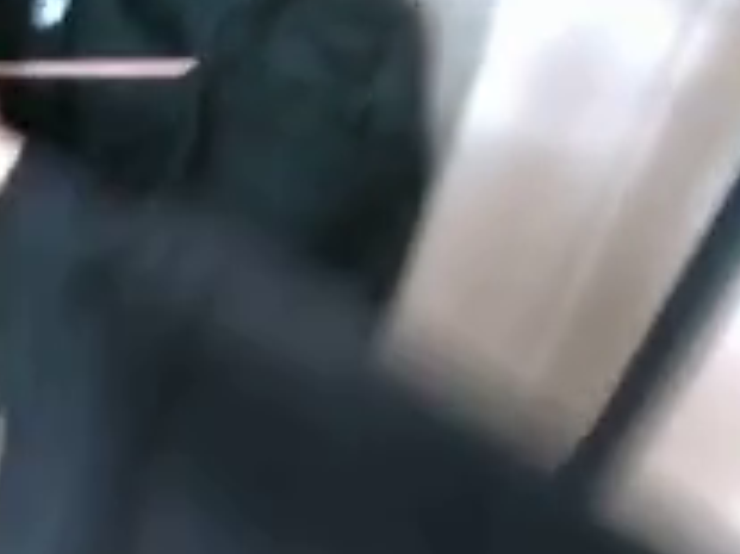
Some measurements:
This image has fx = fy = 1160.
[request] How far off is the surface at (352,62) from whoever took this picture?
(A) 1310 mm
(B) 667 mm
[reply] B
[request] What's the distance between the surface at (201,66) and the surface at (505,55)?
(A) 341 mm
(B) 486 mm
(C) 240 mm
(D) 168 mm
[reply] D
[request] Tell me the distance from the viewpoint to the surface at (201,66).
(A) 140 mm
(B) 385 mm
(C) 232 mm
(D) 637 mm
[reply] D
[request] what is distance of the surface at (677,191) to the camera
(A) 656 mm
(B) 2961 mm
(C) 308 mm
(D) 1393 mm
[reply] A
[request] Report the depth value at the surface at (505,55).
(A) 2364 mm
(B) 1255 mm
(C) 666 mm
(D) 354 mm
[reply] C
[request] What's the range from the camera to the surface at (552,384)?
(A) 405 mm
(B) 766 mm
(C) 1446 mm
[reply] B
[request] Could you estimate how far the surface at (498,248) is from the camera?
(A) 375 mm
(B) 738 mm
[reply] B
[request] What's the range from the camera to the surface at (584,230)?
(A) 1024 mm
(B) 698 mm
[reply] B
